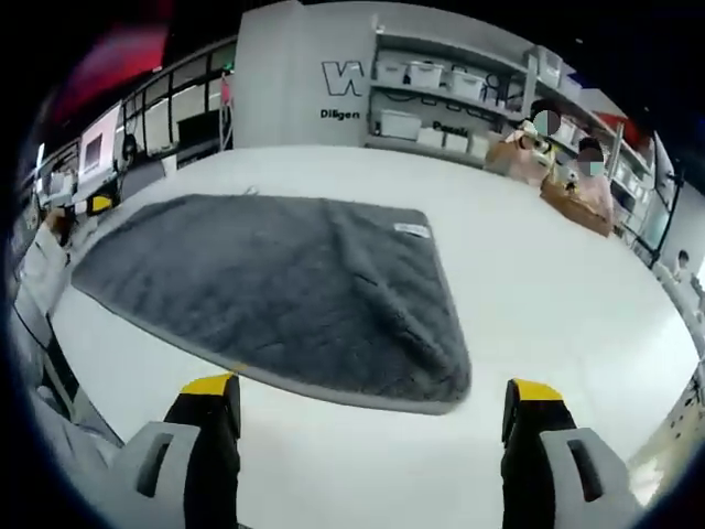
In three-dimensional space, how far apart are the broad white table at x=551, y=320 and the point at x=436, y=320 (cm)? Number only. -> 16.8
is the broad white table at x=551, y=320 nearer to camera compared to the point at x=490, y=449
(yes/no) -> No
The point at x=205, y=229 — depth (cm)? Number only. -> 30.2
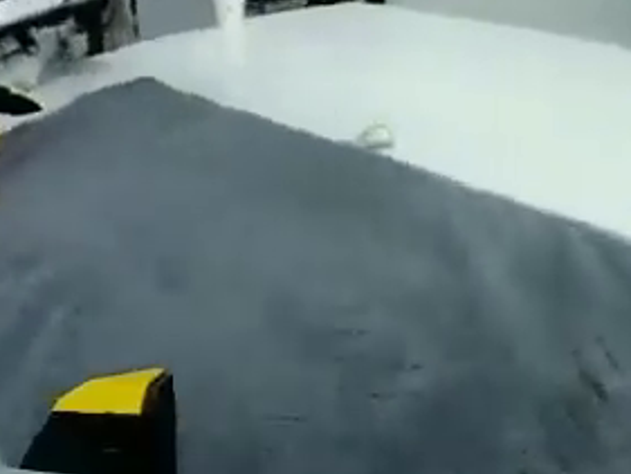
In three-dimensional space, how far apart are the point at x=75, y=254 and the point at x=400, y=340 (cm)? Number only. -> 20.8
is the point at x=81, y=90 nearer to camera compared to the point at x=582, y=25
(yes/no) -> Yes
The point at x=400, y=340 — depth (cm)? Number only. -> 21.2
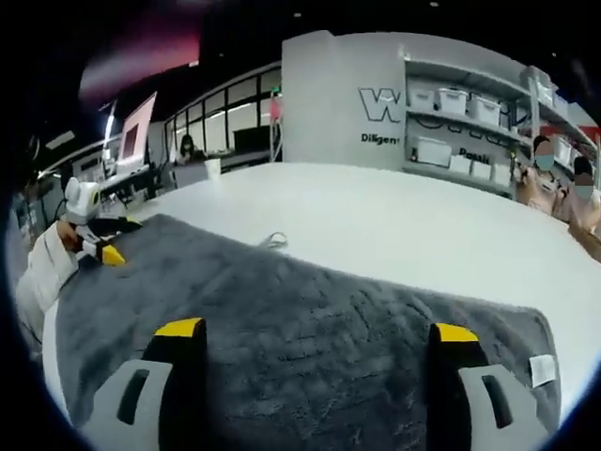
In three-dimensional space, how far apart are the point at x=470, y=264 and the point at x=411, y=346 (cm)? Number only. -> 16.5
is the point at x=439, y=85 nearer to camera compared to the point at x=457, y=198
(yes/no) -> No
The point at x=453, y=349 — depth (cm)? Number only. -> 6.7
